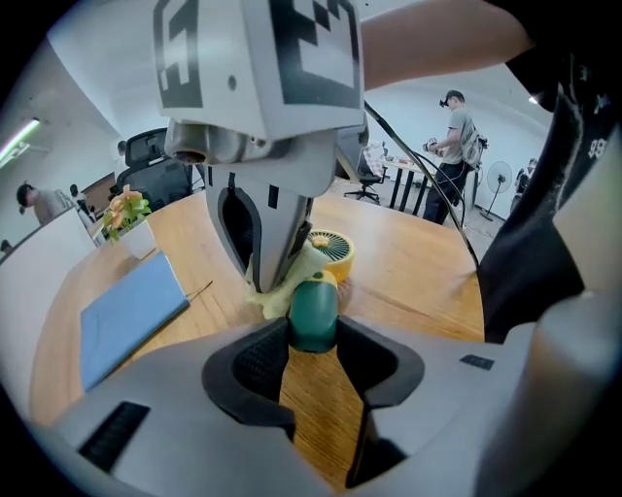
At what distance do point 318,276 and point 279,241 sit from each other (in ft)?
0.136

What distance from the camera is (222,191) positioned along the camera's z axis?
10.7 centimetres

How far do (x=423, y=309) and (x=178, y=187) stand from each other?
4.326ft

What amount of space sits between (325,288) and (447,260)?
0.809 feet

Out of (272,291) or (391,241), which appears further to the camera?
(391,241)

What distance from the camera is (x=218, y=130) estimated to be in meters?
0.061

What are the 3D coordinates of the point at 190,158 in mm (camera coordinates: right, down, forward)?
(-81, -60, 74)

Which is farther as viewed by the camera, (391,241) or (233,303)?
(391,241)

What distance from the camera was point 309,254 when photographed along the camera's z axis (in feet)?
0.391

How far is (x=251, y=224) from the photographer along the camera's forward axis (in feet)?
0.438

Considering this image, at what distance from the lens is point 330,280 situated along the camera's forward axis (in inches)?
4.10

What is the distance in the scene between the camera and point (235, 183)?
0.100 meters

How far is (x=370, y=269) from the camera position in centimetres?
19.1

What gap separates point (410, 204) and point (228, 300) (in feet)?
10.121

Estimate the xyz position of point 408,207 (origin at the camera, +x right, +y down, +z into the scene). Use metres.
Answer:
(1.732, -0.717, 2.298)

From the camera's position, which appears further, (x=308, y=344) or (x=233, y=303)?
(x=233, y=303)

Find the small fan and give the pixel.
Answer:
(329, 251)

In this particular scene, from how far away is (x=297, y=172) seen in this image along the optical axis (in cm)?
7.3
